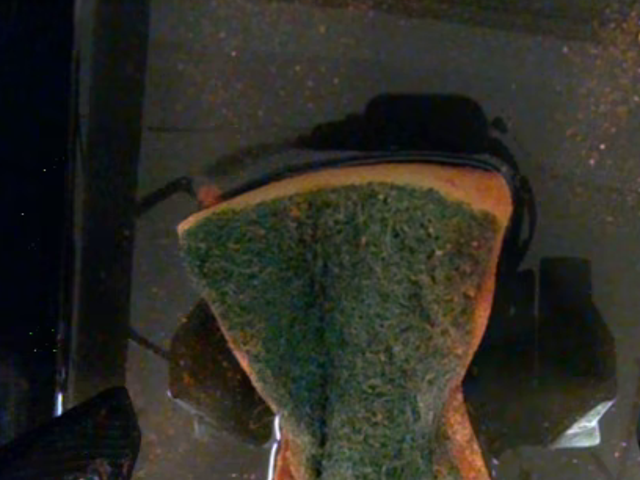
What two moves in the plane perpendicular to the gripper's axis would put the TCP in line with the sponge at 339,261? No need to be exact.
8 millimeters to the left and 30 millimeters up
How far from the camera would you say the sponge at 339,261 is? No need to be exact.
86 millimeters
